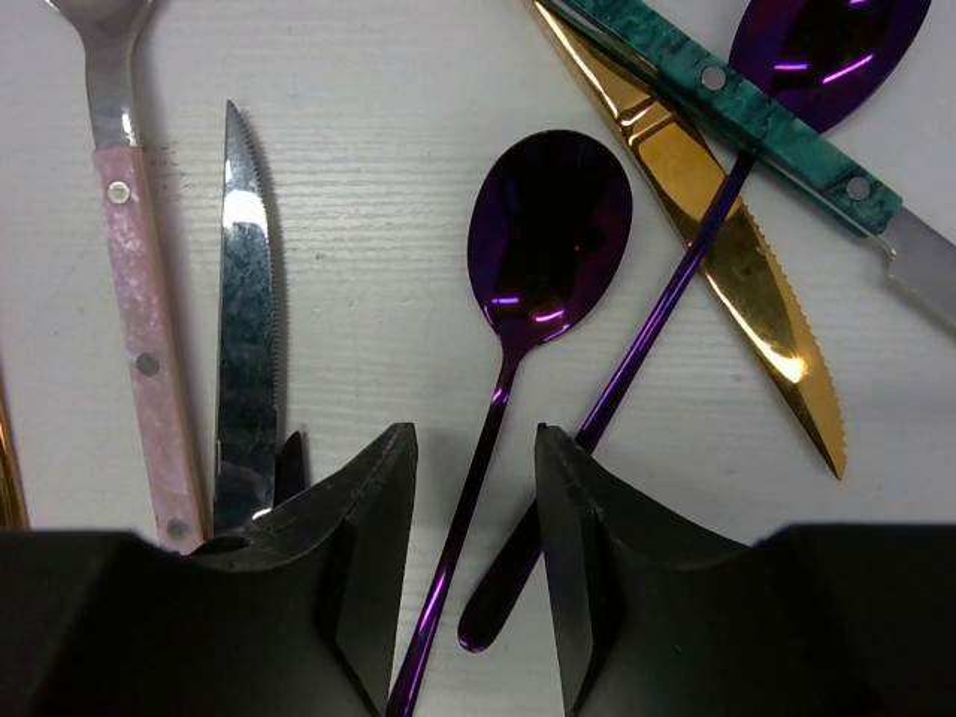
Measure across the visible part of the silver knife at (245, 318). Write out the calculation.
Physical size ≈ 1.7 cm
Edge pixels: (220, 318), (280, 319)
Size in pixels = √((280 - 220)² + (319 - 318)²) = 60 px
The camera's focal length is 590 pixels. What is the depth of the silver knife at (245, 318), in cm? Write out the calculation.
Depth = focal length · physical size / size in pixels = 590 · 1.7 / 60 = 16.7 cm
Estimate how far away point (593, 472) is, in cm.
10.6
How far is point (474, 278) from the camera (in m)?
0.152
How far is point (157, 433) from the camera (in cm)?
16.0
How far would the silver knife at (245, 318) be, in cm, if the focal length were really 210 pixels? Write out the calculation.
Depth = focal length · physical size / size in pixels = 210 · 1.7 / 60 = 6.0 cm
